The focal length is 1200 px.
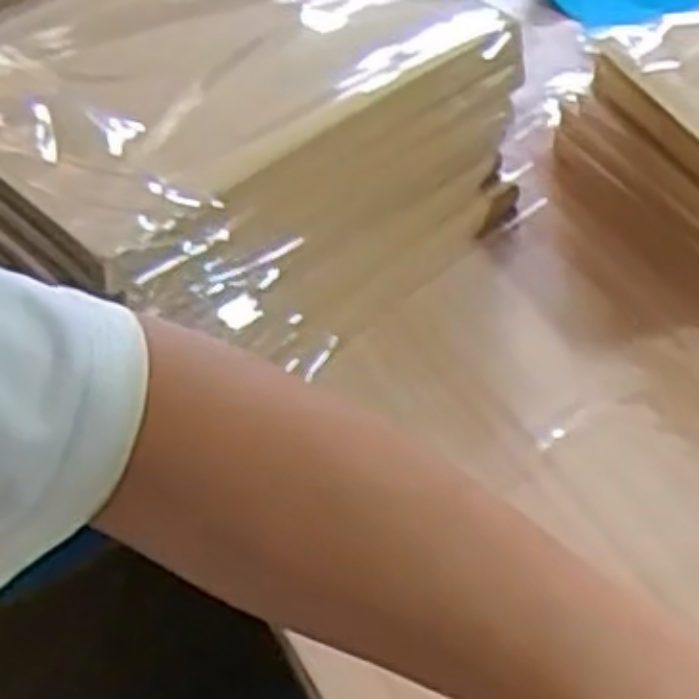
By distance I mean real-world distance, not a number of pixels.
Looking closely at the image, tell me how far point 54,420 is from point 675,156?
0.509 metres

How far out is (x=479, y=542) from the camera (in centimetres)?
35.8

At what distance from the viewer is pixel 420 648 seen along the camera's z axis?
14.53 inches

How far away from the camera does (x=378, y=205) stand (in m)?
0.701

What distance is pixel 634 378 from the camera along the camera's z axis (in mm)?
732

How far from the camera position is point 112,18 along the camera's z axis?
0.706m

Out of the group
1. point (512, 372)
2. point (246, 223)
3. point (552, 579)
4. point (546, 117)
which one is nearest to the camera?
point (552, 579)

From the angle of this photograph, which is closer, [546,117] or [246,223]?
[246,223]

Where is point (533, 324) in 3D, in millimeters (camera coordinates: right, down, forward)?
(118, -16, 763)

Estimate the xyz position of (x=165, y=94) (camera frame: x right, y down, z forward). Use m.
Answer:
(-0.097, -0.135, 0.654)

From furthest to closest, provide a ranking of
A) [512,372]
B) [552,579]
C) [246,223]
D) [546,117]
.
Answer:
[546,117] → [512,372] → [246,223] → [552,579]

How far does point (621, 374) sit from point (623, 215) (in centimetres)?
14.4

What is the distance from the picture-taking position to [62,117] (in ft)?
2.125

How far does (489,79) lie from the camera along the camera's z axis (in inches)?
28.52

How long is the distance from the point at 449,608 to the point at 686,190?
0.476 m

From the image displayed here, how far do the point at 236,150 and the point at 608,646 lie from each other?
0.368m

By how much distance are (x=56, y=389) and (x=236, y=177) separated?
272 mm

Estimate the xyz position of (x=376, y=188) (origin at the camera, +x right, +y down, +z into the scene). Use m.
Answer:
(0.016, -0.092, 0.693)

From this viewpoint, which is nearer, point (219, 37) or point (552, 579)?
point (552, 579)

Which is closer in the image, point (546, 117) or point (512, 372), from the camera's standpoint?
point (512, 372)

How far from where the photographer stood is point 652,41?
751 mm

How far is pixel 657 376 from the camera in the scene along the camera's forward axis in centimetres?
73.2

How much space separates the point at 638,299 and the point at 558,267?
5.7 centimetres
